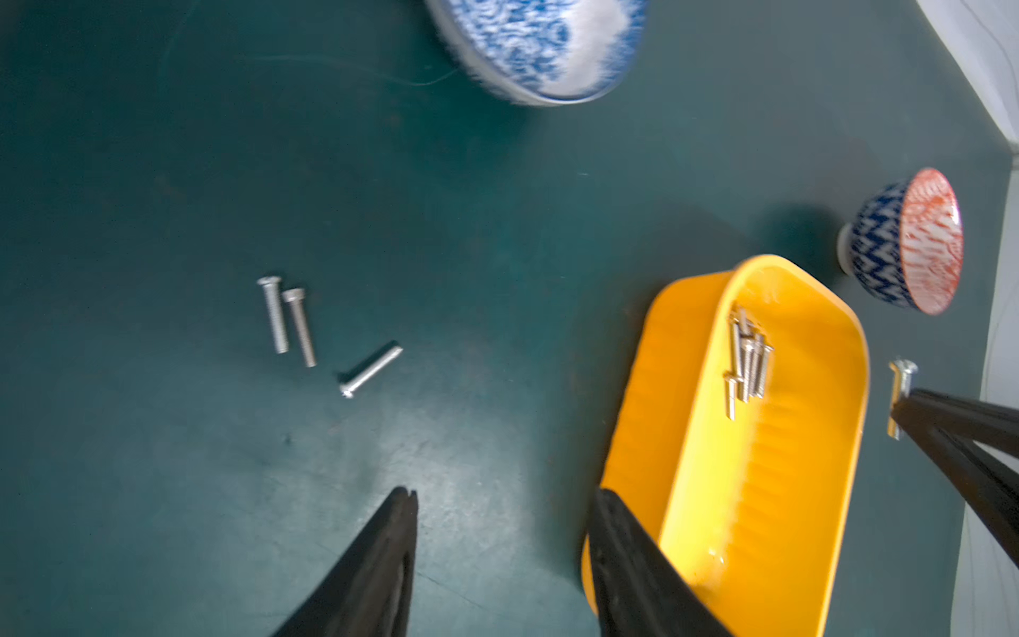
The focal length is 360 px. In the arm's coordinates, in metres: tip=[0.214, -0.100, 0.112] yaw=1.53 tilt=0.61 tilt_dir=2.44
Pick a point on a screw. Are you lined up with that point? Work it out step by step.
Screw: pixel (295, 295)
Spot straight below the gripper: (427, 410)
Gap right in the picture ≈ -0.061 m
Gap up in the picture ≈ 0.057 m
Picture right, in the arm's axes = (cos(yaw), sin(yaw)) = (cos(1.53), sin(1.53)) = (0.041, 0.999)
Picture up, in the arm's axes = (-sin(yaw), cos(yaw)) = (-0.999, 0.041)
Move = gap right · picture right + gap up · picture up = -0.061 · (0.041, 0.999) + 0.057 · (-0.999, 0.041) = (-0.059, -0.059) m
Goal = tip + move = (0.214, -0.100) + (-0.059, -0.059) = (0.155, -0.159) m
Length of the move = √((-0.059)² + (-0.059)²) = 0.083 m
Lined up (within 0.02 m)? 0.083 ≥ 0.02, so no
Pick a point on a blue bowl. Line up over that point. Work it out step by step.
Blue bowl: pixel (546, 51)
Spot straight below the gripper: (427, 410)
Gap right in the picture ≈ 0.064 m
Gap up in the picture ≈ 0.185 m
Picture right, in the arm's axes = (cos(yaw), sin(yaw)) = (cos(1.53), sin(1.53)) = (0.041, 0.999)
Picture up, in the arm's axes = (-sin(yaw), cos(yaw)) = (-0.999, 0.041)
Move = gap right · picture right + gap up · picture up = 0.064 · (0.041, 0.999) + 0.185 · (-0.999, 0.041) = (-0.182, 0.072) m
Goal = tip + move = (0.214, -0.100) + (-0.182, 0.072) = (0.032, -0.028) m
Length of the move = √((-0.182)² + 0.072²) = 0.196 m
Lined up already (within 0.02 m)? 0.196 ≥ 0.02, so no
